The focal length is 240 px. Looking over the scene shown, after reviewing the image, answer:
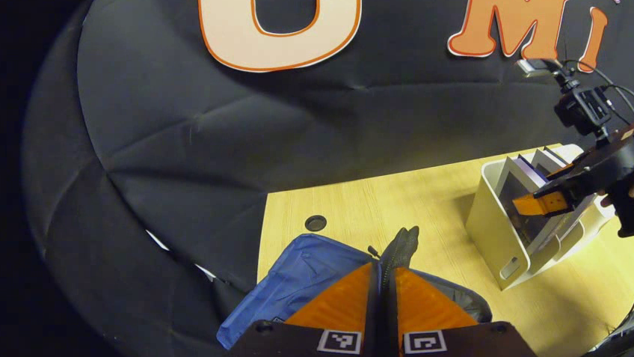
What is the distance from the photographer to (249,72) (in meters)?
0.406

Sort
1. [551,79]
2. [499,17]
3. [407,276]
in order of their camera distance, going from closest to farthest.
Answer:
[407,276] → [499,17] → [551,79]

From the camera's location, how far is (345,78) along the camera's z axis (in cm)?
42.7

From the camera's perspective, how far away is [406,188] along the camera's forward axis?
647 mm

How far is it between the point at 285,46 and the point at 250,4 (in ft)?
0.377

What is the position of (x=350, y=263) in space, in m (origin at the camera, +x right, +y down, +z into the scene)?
(0.054, 0.177, 0.410)

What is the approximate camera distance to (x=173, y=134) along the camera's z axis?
18.31 inches

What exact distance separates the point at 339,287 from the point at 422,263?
1.454 feet

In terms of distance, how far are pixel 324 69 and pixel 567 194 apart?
446 mm

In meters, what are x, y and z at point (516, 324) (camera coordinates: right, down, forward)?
(0.365, 0.352, 0.265)

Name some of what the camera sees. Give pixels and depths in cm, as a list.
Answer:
- bookshelf [493,230]: 36.9 cm
- blue schoolbag [295,268]: 40.5 cm

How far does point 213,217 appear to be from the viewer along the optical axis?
681 millimetres

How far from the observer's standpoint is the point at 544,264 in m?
0.288

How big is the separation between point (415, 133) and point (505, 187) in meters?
0.280

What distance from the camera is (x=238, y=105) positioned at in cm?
46.4

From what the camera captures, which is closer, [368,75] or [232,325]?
[232,325]

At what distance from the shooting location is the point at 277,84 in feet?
1.431

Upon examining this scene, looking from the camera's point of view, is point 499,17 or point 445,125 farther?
point 445,125
